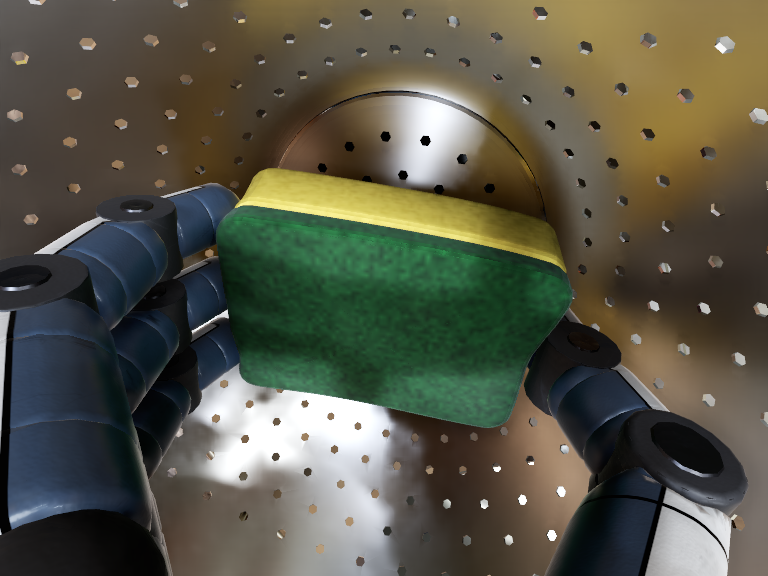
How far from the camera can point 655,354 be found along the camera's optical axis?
0.423ft

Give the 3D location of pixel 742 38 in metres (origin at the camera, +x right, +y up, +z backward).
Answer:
(0.061, 0.042, -0.072)

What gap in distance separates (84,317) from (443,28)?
4.13 inches

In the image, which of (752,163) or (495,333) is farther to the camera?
(495,333)

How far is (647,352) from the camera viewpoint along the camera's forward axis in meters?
0.13

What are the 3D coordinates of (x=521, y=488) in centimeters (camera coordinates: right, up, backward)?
(5.1, -7.5, -16.0)

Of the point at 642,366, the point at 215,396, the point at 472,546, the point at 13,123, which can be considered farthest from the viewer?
the point at 215,396

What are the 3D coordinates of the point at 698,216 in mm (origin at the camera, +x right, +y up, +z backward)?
(77, 18, -105)

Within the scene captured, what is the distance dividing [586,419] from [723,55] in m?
0.08

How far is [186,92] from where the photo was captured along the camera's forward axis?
0.419ft

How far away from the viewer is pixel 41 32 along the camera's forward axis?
3.82 inches

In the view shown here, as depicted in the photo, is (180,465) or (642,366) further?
(180,465)

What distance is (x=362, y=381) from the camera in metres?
0.14

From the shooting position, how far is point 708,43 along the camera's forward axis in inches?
3.06

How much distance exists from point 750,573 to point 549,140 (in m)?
0.12

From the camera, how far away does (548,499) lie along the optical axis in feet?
0.50

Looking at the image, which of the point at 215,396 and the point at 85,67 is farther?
the point at 215,396

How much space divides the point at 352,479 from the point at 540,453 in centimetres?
7.9

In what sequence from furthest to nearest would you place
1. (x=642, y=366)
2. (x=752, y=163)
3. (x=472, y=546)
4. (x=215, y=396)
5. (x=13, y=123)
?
1. (x=215, y=396)
2. (x=472, y=546)
3. (x=642, y=366)
4. (x=13, y=123)
5. (x=752, y=163)

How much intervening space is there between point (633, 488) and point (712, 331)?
0.201 ft

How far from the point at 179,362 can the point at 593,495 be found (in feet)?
0.35

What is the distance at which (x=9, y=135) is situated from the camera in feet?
0.36

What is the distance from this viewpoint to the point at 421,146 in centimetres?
14.2
